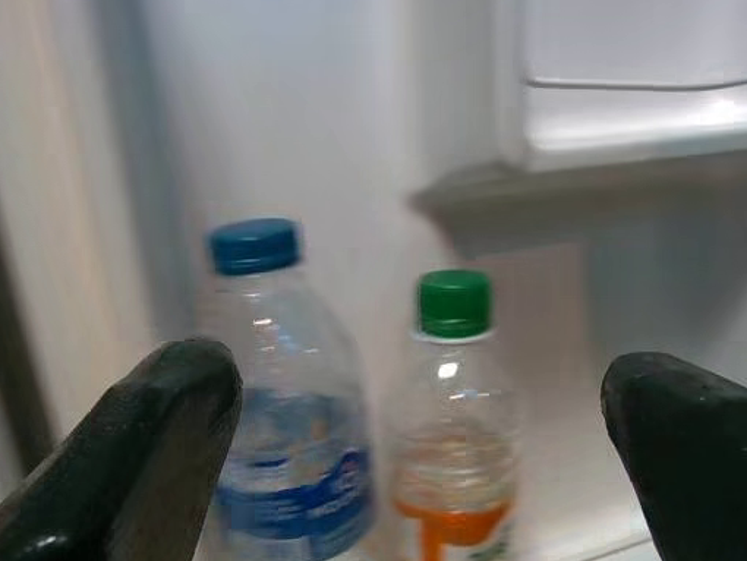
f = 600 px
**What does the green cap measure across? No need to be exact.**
I'd say 3 centimetres.

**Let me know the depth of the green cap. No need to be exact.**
Its depth is about 22 centimetres.

